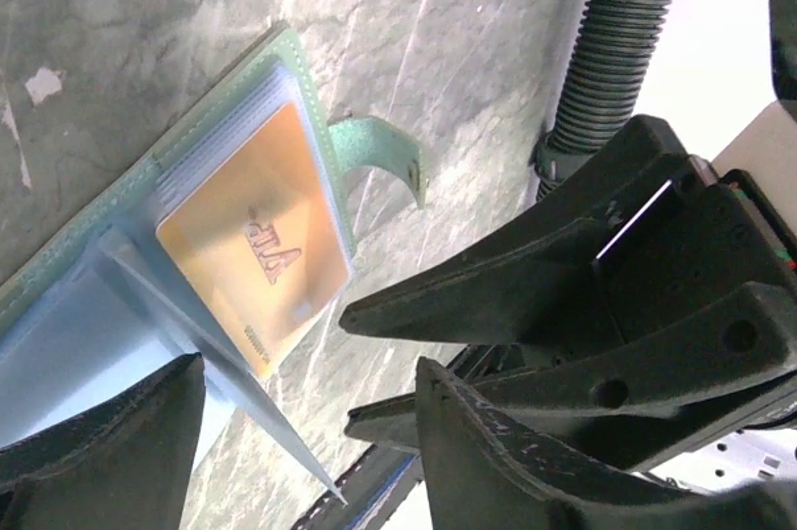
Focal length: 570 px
Prompt: Relative to the hand, does the card holder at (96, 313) fall on the left or right?
Response: left

Prompt: Estimate the distance between the fingertips and the tan-orange credit card.
Response: 4.4 cm

